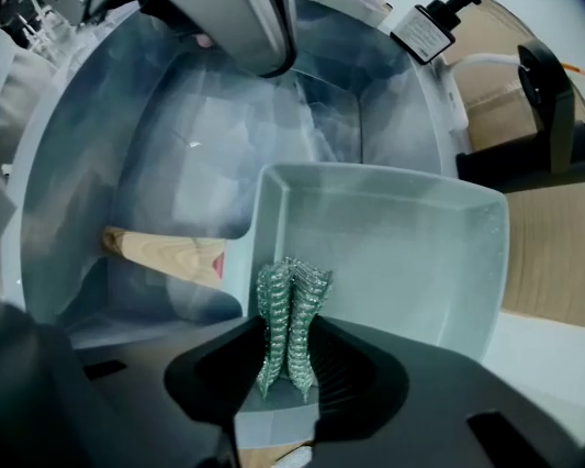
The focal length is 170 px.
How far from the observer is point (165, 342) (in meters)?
0.05

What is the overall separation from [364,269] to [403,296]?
0.04m

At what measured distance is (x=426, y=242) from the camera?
11.8cm

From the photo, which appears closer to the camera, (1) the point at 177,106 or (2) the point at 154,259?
(2) the point at 154,259

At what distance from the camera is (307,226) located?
14.2cm

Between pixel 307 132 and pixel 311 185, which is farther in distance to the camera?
pixel 307 132

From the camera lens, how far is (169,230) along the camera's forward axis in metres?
0.17

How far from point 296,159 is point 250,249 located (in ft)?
0.53

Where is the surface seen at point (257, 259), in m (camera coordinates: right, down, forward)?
(-0.026, 0.019, 0.122)

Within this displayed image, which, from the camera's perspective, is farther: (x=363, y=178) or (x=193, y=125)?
(x=193, y=125)

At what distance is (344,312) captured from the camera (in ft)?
0.43

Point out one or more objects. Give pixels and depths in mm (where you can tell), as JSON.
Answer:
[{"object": "mesh scrubber", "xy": [299, 290]}, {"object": "sink", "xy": [160, 148], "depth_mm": 163}, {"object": "square pan", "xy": [413, 248], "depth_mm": 121}]

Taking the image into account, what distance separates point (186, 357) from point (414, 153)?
0.25 metres

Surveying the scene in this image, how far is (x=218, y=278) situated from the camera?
117mm

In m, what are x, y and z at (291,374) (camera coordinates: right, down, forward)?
(-0.001, 0.096, 0.093)

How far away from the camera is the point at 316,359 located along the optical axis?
85 millimetres

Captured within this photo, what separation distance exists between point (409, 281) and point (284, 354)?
0.11 metres

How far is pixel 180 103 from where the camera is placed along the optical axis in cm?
17.0
